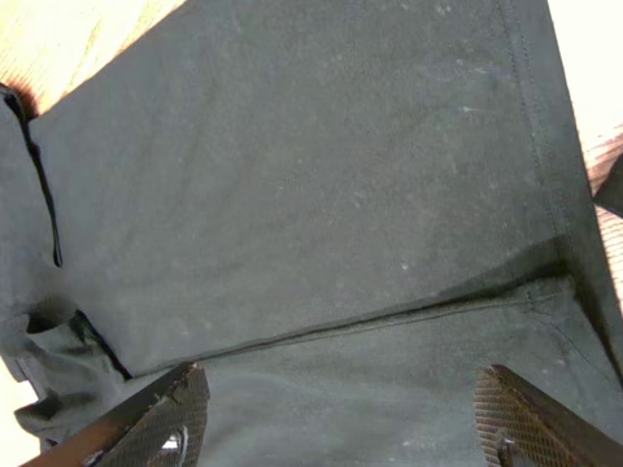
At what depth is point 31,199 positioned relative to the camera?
1.320 ft

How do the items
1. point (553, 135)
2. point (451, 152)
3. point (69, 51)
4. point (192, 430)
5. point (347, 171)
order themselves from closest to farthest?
point (192, 430) < point (553, 135) < point (451, 152) < point (347, 171) < point (69, 51)

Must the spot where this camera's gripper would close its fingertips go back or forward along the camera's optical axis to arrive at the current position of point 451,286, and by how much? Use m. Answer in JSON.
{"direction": "forward", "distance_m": 0.132}

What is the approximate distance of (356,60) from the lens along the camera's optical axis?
21.7 cm

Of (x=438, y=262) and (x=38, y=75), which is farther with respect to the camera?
(x=38, y=75)

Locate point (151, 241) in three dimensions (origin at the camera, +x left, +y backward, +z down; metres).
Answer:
(0.125, -0.339, 0.007)

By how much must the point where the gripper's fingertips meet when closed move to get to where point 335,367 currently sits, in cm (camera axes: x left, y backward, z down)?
(-1.0, -18.8, 5.6)

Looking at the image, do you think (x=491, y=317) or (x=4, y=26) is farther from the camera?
(x=4, y=26)

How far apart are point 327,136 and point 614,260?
15.6cm

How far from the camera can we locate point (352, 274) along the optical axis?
0.256m

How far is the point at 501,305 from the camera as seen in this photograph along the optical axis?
0.214m

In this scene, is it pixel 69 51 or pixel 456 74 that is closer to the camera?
pixel 456 74

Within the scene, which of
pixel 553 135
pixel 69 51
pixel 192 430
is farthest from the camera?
pixel 69 51

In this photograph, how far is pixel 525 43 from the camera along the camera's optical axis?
17.7 centimetres

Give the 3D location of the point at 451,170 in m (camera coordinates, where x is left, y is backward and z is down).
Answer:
(-0.071, -0.209, -0.032)

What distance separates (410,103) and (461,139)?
32 millimetres

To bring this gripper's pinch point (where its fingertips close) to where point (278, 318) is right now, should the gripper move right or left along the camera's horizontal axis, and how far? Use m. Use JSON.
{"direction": "left", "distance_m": 0.029}

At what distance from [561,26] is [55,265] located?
44.5 cm

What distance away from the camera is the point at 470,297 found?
0.223 m

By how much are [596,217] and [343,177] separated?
0.128 metres

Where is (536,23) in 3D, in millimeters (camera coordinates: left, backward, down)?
(-97, -173, -90)

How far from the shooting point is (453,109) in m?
0.200

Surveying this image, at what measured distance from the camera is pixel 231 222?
29.2 centimetres

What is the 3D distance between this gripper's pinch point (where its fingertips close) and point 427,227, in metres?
0.146

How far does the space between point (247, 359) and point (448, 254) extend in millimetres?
180

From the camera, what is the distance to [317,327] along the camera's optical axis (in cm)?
28.2

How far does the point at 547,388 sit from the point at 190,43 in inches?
11.30
